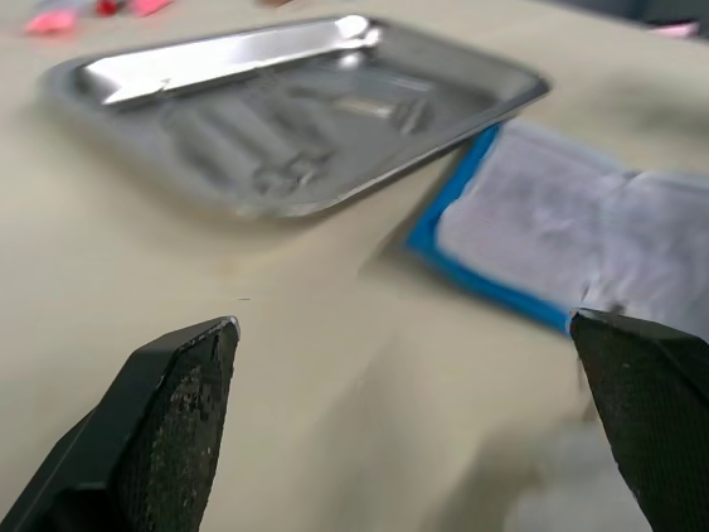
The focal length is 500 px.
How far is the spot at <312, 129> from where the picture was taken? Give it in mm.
That's 297 mm.
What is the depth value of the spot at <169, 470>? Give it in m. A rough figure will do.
The depth is 0.07 m.
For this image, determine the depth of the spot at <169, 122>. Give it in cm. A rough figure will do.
29 cm or so.
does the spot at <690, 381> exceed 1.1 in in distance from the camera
Yes.
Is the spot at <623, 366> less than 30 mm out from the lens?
No.
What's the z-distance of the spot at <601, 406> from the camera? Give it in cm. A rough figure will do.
I'd estimate 9 cm.
